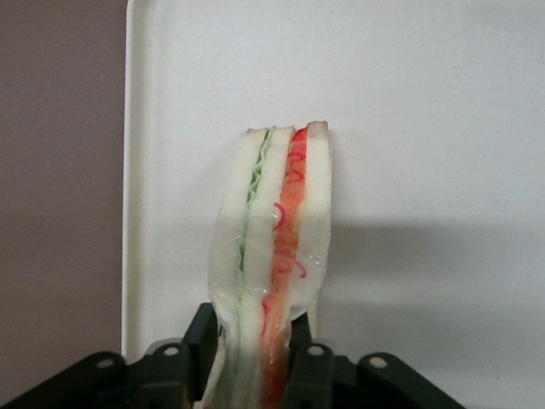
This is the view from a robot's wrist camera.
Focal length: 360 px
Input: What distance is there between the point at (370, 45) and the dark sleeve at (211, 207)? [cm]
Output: I can't spot any dark sleeve.
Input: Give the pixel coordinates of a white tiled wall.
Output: This photo doesn't show any white tiled wall.
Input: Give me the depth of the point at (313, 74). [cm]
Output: 20.1 centimeters.
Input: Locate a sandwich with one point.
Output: (273, 249)
